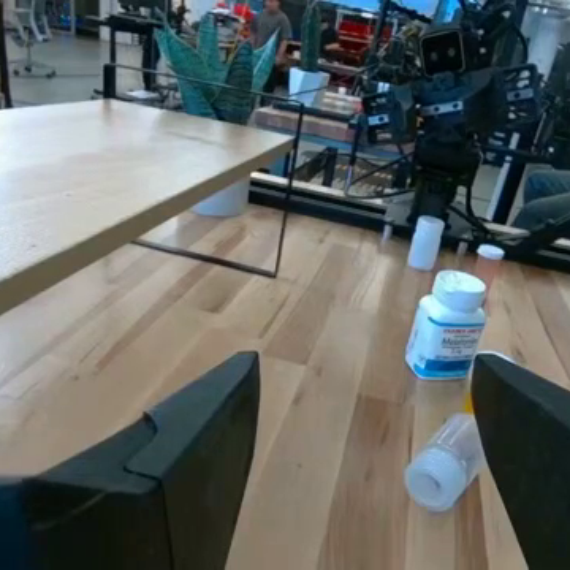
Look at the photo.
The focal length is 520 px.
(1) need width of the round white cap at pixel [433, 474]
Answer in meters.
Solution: It measures about 0.031 meters.
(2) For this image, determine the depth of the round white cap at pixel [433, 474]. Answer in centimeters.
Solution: The round white cap at pixel [433, 474] sits about 29.0 centimeters away.
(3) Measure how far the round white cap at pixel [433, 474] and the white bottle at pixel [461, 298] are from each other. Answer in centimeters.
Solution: Straight line: 12.9 centimeters.
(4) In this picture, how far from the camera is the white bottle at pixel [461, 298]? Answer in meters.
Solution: About 0.209 meters from the camera.
